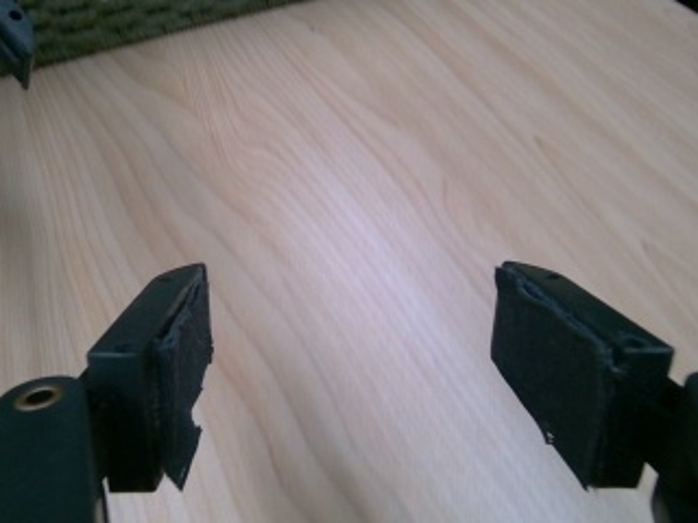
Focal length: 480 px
What is the depth value of point [282, 105]? Measure in centimetres. Digits only. -> 26.2
checking depth order, point [232, 384] or point [596, 195] nearer the camera? -> point [232, 384]
Distance, point [596, 195] to point [269, 356]? Measure in centimetres. Digits only. -> 17.6
What's the distance to point [280, 79] from the camera position? Measure in centimetres. Digits only. -> 27.6
Where along the depth axis is point [3, 454], counting from the camera? Measure in centimetres. Digits only. -> 5.2
How far is point [269, 356] from where the picture was taken? Measure in centimetres. Digits only. -> 18.0
Can you estimate how far point [232, 384] is from point [456, 327]? Measure in centimetres. Digits only. -> 9.0
Distance of point [456, 327] from the lens? Measure in centimetres. Digits only. -> 19.3
